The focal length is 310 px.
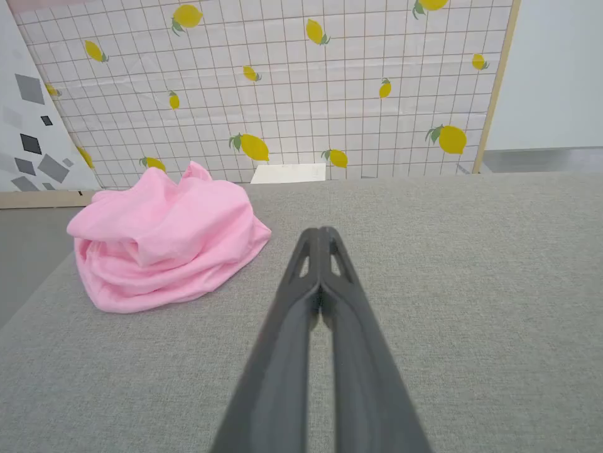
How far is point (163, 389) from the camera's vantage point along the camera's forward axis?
0.233 m

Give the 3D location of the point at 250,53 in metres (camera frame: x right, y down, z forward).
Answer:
(-0.132, -0.450, 0.779)

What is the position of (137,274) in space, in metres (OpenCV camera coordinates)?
(-0.149, 0.043, 0.282)

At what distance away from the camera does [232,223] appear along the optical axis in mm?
294

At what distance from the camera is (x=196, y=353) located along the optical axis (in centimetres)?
25.2

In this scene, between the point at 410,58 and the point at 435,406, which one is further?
the point at 410,58

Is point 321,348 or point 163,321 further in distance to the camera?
point 163,321

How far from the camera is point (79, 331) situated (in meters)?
0.287

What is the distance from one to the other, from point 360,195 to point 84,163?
103.8cm

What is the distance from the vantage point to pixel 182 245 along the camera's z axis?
26.8 cm

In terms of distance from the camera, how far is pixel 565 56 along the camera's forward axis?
846mm

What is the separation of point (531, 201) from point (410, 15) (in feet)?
1.913

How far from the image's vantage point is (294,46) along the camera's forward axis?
30.04 inches

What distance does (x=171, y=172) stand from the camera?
3.341 ft

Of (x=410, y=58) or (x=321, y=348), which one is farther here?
(x=410, y=58)

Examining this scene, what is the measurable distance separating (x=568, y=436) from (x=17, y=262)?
131.4cm

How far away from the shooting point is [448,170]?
3.074ft

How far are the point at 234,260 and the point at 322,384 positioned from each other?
136 millimetres

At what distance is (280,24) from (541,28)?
2.419 ft

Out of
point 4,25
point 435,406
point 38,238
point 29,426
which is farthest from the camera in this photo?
point 38,238

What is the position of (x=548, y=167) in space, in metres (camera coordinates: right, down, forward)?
(0.896, -0.216, 1.075)

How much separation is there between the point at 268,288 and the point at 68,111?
39.53 inches

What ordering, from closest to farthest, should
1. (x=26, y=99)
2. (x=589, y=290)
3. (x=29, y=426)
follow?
1. (x=29, y=426)
2. (x=589, y=290)
3. (x=26, y=99)
